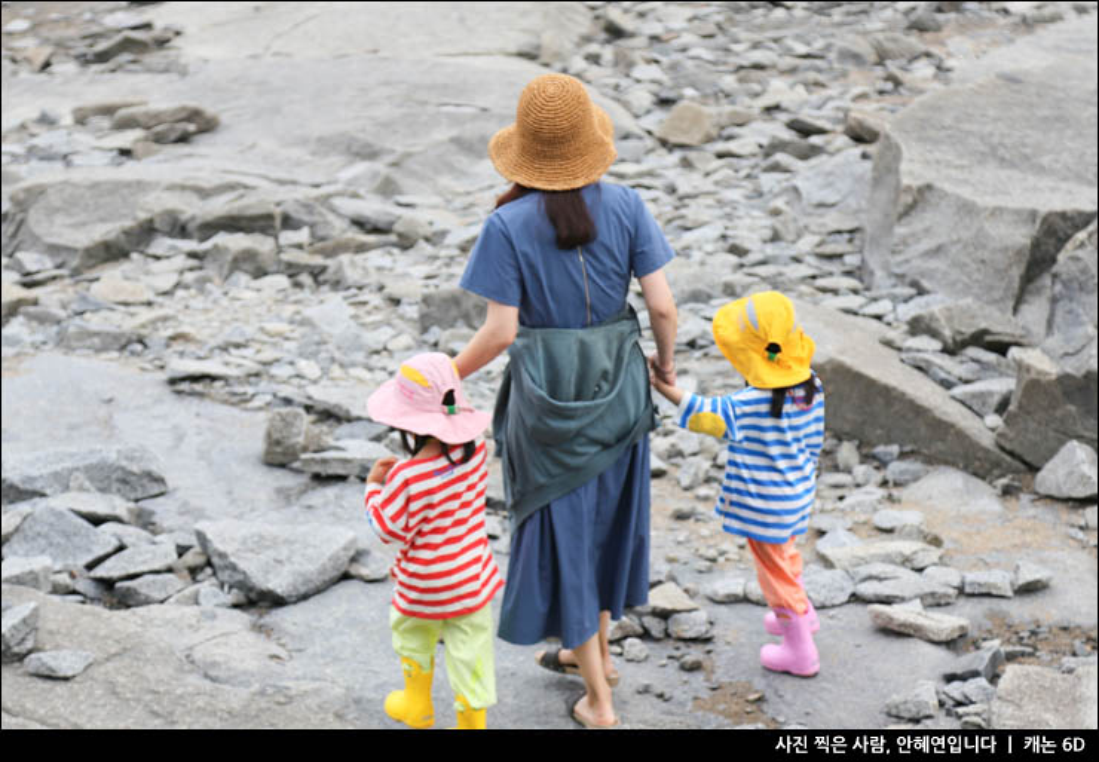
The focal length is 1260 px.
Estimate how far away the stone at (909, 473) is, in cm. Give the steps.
Edge pixels: (884, 474), (929, 471)
Real span ~ 20.8 cm
Span in pixels = sqrt((929 - 884)**2 + (474 - 471)**2) = 45 px
Depth = focal length * real span / span in pixels = 1260 * 20.8 / 45 = 582.4 cm
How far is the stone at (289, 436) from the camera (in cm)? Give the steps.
Edge pixels: (285, 406), (285, 467)
Real span ~ 28.9 cm
Span in pixels = 467 - 406 = 61 px
Depth = focal length * real span / span in pixels = 1260 * 28.9 / 61 = 597.0 cm
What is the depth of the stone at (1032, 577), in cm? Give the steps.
Edge pixels: (1012, 578), (1051, 578)
Real span ~ 15.1 cm
Span in pixels = 1051 - 1012 = 39 px
Depth = focal length * real span / span in pixels = 1260 * 15.1 / 39 = 487.8 cm
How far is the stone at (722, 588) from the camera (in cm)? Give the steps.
Edge pixels: (703, 589), (745, 589)
Real span ~ 16.2 cm
Span in pixels = 745 - 703 = 42 px
Depth = focal length * real span / span in pixels = 1260 * 16.2 / 42 = 486.0 cm
